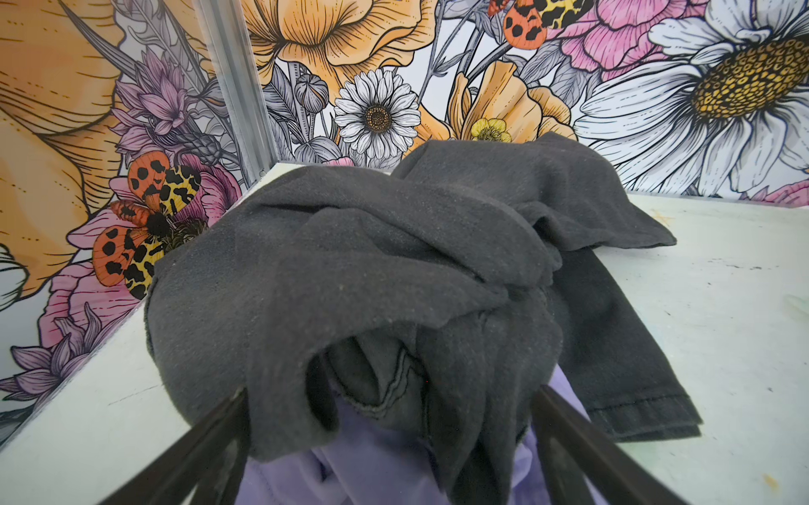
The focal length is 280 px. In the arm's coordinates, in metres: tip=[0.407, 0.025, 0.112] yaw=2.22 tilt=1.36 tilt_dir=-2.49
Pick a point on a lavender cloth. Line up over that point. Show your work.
Lavender cloth: at (372, 463)
Spot straight below the gripper: (390, 451)
Gap right in the picture ≈ -0.007 m
Gap up in the picture ≈ -0.003 m
Picture right, in the arm's axes = (cos(yaw), sin(yaw)) = (cos(2.22), sin(2.22)) = (-0.605, 0.797)
Picture up, in the arm's axes = (-sin(yaw), cos(yaw)) = (-0.797, -0.605)
Move = gap right × picture right + gap up × picture up = -0.007 × (-0.605, 0.797) + (-0.003) × (-0.797, -0.605) = (0.007, -0.004) m
Goal = tip + move = (0.407, 0.025) + (0.007, -0.004) = (0.414, 0.021) m
Length of the move = √(0.007² + (-0.004)²) = 0.008 m
Lined up already (within 0.02 m)? 0.008 < 0.02, so yes
